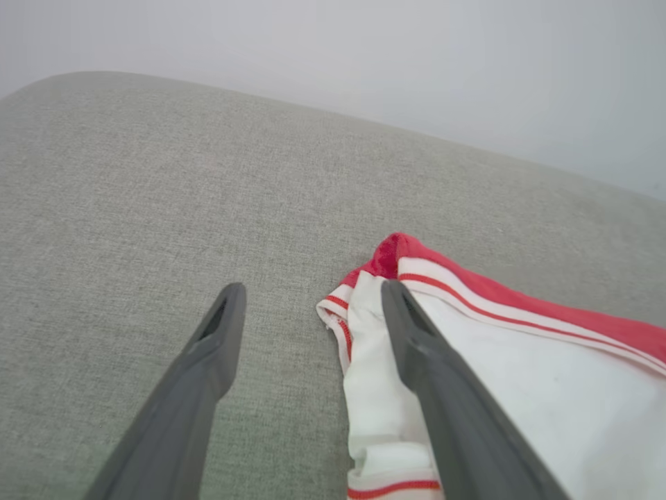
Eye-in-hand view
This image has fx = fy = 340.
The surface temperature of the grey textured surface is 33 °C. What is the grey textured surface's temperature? The grey textured surface's temperature is 33 °C.
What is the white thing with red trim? A piece of fabric, possibly a garment
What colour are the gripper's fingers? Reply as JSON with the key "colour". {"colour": "grey"}
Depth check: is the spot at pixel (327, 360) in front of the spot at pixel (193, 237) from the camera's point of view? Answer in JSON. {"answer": true}
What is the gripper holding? The gripper doesn't appear to be holding anything.
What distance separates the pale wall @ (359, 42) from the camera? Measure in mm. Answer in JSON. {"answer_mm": 444}
